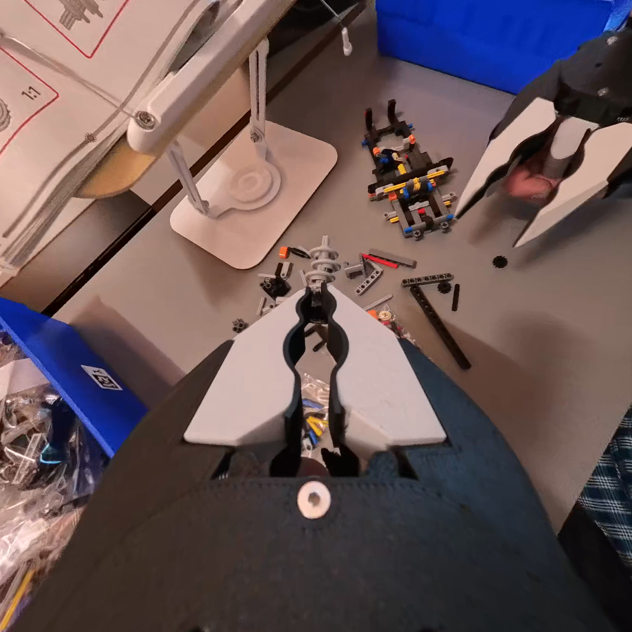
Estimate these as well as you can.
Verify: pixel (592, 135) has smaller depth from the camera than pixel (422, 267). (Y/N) Y
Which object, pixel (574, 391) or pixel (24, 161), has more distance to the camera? Pixel (574, 391)
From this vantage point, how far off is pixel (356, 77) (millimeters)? 421 mm
